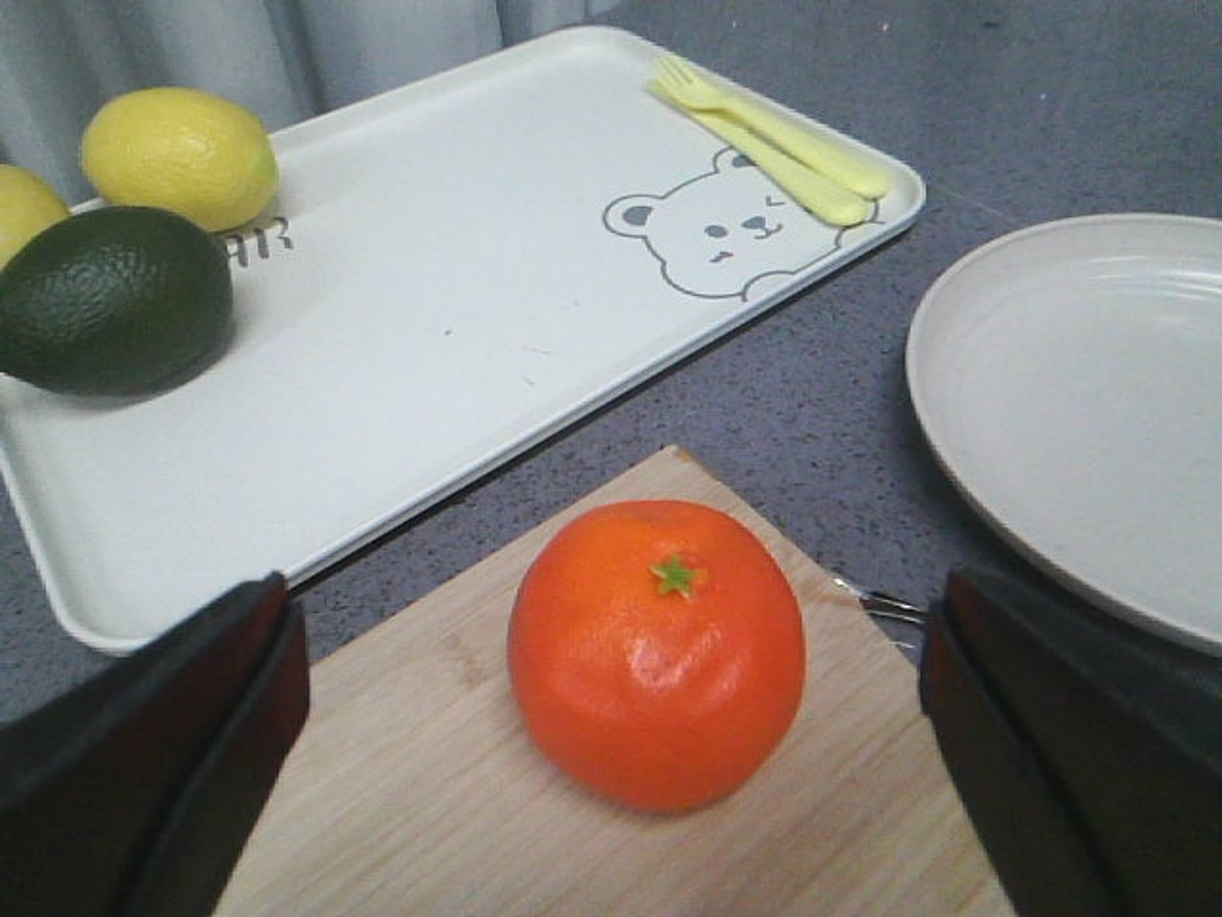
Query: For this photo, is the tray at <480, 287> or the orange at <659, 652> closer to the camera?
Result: the orange
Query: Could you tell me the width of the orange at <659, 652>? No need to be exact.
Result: 7 cm
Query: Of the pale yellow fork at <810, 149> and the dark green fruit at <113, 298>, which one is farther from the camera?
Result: the pale yellow fork
